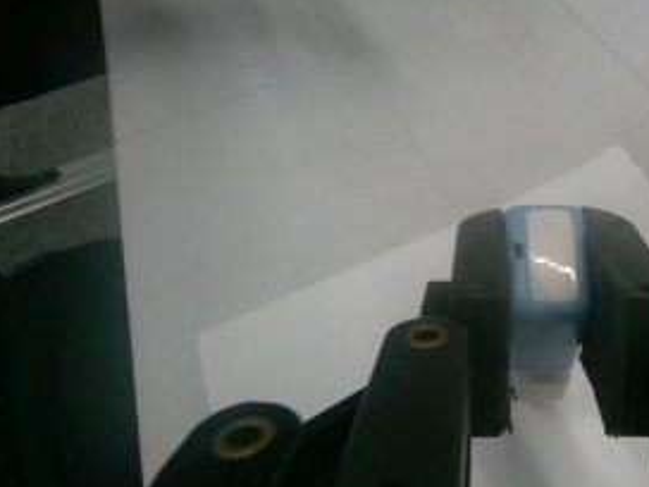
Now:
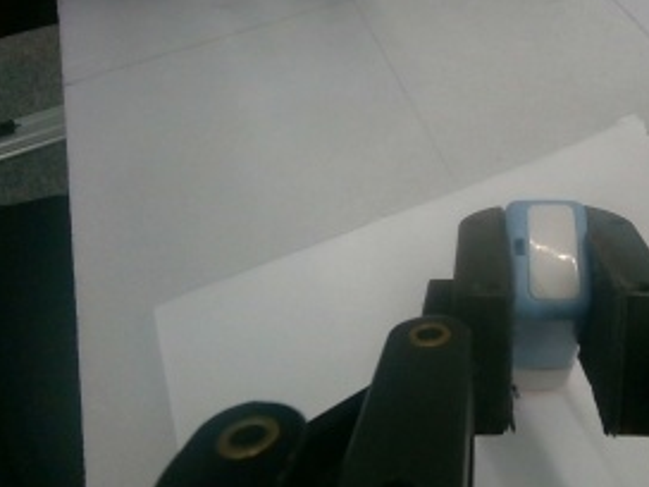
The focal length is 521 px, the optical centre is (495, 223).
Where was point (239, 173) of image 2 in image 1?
[267, 214]
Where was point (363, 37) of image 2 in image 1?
[374, 86]
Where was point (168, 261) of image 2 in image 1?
[207, 295]
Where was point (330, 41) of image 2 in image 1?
[344, 92]
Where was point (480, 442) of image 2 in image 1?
[477, 446]
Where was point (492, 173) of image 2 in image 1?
[491, 204]
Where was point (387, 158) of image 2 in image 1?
[397, 195]
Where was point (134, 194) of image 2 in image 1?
[177, 237]
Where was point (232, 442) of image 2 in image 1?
on the gripper
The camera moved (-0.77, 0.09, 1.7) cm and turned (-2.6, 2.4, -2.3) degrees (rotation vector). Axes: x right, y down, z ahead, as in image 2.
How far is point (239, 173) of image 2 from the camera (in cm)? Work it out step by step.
In image 1: (267, 214)
Lens distortion: small
With the camera's turn undone = (267, 214) rotated by (2.6, -2.4, 2.3) degrees = (241, 180)
Disparity in y = 180 − 173 = 7 px, too small to triangulate
Depth by eye ≈ 16.1 cm
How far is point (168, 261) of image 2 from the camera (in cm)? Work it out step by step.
In image 1: (207, 295)
Lens distortion: small
With the camera's turn undone = (207, 295) rotated by (2.6, -2.4, 2.3) degrees = (177, 260)
Disparity in x = 177 − 168 = 9 px, too small to triangulate
Depth by eye ≈ 14.6 cm
